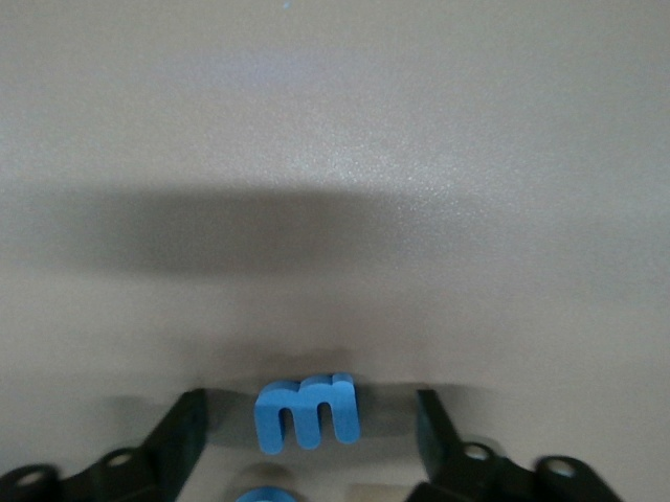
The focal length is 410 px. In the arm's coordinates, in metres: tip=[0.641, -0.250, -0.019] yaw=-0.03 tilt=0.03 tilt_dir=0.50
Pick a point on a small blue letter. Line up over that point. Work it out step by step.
Small blue letter: at (300, 397)
Going straight down, the gripper lands at: (310, 399)
Offset right in the image ≈ -0.002 m
Offset up in the image ≈ 0.010 m
Image right, in the arm's axes = (cos(yaw), sin(yaw)) = (cos(-0.03), sin(-0.03)) = (1.000, -0.030)
Image up, in the arm's axes = (-sin(yaw), cos(yaw)) = (0.030, 1.000)
Move = offset right * image right + offset up * image up = -0.002 * (1.000, -0.030) + 0.010 * (0.030, 1.000) = (-0.002, 0.010) m
New position = tip + move = (0.641, -0.250) + (-0.002, 0.010) = (0.639, -0.240) m
Length of the move = sqrt((-0.002)^2 + 0.010^2) = 0.010 m
Lined up already (within 0.02 m)? 0.010 < 0.02, so yes
